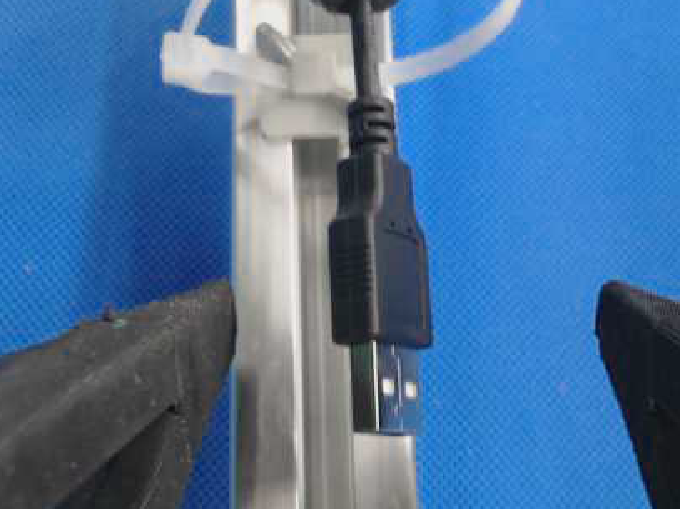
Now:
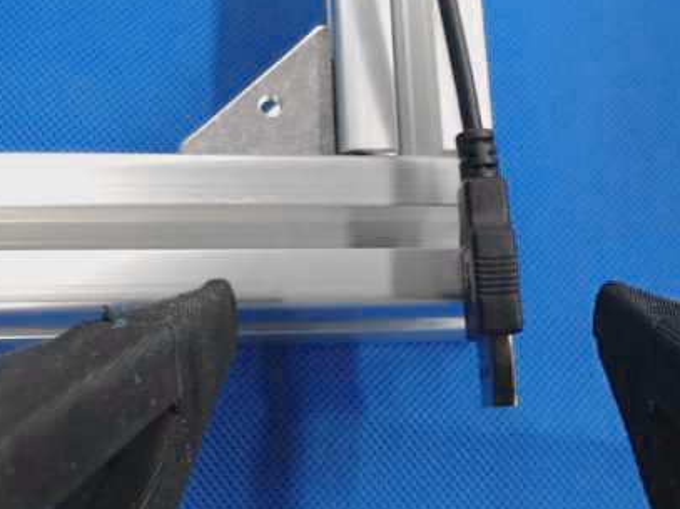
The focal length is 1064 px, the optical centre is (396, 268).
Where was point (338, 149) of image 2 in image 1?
out of view
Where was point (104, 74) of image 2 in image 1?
out of view
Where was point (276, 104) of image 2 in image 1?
out of view
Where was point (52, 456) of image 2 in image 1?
on the gripper
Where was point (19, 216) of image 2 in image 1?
out of view
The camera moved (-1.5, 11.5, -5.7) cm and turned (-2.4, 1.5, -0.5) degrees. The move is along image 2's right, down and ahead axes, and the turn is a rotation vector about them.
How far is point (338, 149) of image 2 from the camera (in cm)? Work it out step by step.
Same point in image 1: out of view, so can't triangulate
Depth ≈ 20.5 cm
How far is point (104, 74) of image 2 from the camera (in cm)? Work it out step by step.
Same point in image 1: out of view, so can't triangulate
Depth ≈ 22.4 cm
